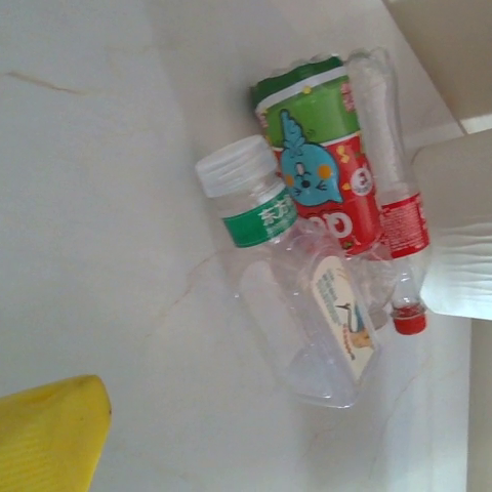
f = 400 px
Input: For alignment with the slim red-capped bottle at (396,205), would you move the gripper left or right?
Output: right
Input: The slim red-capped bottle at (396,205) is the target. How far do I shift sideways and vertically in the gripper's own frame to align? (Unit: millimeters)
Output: right: 73 millimeters / down: 37 millimeters
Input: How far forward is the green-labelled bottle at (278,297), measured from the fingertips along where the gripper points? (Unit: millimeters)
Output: 112 millimeters
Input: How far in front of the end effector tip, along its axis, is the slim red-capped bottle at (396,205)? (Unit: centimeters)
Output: 23.0 centimeters
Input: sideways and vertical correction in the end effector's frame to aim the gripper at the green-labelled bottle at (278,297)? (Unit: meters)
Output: left: 0.013 meters / down: 0.046 meters
